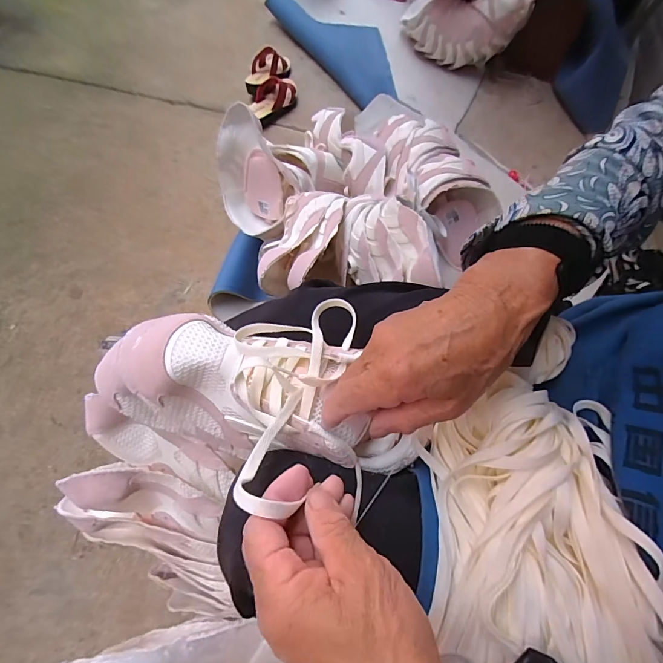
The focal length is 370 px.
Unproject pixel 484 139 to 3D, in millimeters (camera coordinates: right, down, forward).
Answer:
(477, -597, 1166)

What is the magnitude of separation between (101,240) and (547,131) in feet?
4.45

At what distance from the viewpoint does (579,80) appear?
1322 millimetres

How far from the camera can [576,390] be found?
0.31 m

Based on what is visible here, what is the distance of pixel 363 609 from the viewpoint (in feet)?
0.52

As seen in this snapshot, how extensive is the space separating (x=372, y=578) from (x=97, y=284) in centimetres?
87.1

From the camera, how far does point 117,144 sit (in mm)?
1063

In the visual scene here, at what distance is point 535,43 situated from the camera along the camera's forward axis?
123.7 cm

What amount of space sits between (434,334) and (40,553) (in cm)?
72.3

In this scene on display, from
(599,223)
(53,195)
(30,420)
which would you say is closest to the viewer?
(599,223)

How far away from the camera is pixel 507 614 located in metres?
0.23

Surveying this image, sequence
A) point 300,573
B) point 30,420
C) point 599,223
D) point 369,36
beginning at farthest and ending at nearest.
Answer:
point 369,36 > point 30,420 > point 599,223 > point 300,573

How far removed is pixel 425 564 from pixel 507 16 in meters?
1.52

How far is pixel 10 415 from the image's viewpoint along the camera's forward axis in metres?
0.68

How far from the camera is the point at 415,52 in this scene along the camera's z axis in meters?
1.42

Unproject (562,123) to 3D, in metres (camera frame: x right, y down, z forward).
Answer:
(0.795, -0.716, 1.291)

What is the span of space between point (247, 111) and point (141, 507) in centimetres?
57.1

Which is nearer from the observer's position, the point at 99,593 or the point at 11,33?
the point at 99,593

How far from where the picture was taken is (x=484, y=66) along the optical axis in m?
1.32

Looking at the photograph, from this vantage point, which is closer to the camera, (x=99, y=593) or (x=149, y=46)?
(x=99, y=593)

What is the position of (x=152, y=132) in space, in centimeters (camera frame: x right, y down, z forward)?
(-51.9, -57.7, 108.9)

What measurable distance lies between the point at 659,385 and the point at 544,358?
7.8 cm

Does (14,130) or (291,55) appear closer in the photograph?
(14,130)
